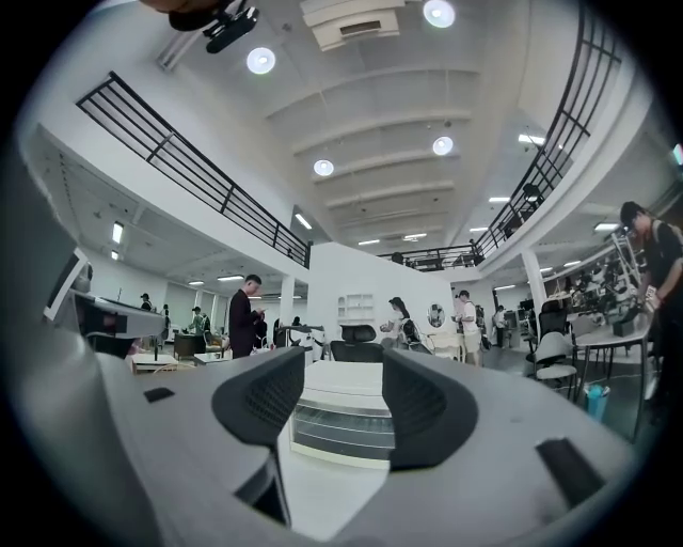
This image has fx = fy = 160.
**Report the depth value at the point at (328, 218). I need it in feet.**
About 23.3 feet.

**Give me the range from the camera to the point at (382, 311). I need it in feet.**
The depth is 12.9 feet.

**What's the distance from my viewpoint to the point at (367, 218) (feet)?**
The camera is 24.3 feet from the point at (367, 218).

